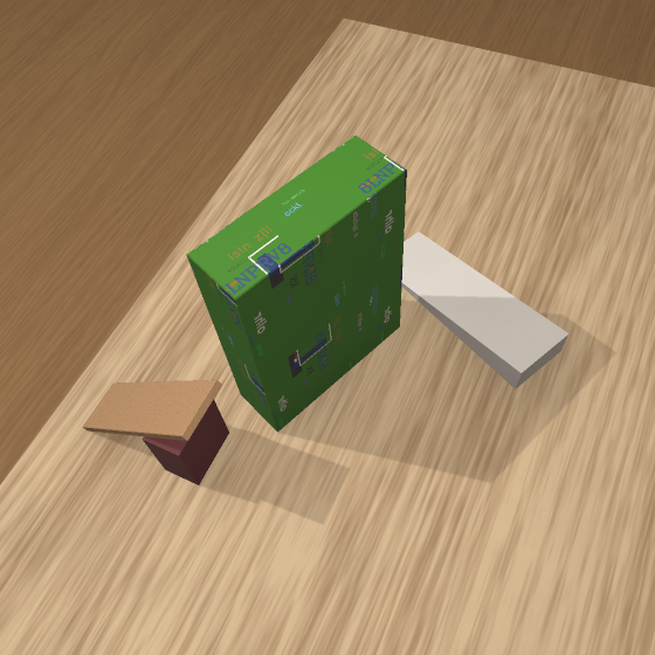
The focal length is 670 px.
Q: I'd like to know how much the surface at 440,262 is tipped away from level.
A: 9 deg
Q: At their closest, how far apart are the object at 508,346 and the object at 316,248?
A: 3.2 cm
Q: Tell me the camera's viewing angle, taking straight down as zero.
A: 33 deg
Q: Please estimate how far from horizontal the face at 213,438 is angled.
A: 90 deg
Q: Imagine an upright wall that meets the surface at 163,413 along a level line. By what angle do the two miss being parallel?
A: 51 deg
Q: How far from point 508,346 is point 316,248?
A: 21.9 cm
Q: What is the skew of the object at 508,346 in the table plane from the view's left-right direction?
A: 51 deg
